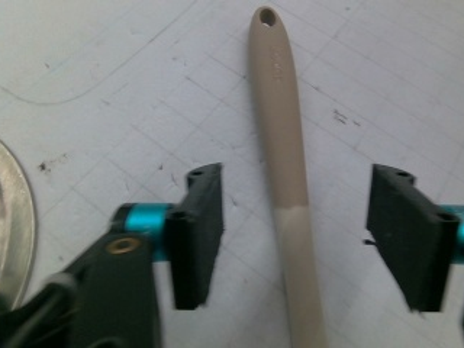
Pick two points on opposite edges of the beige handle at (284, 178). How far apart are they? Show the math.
Physical span ≈ 1.7 cm
Opposite edges: (268, 181), (305, 175)
Span in the image = sqrt((305 - 268)^2 + (181 - 175)^2) = 37 px
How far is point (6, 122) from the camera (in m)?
0.15
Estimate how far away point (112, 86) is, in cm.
16.2
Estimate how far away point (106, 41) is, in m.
0.17
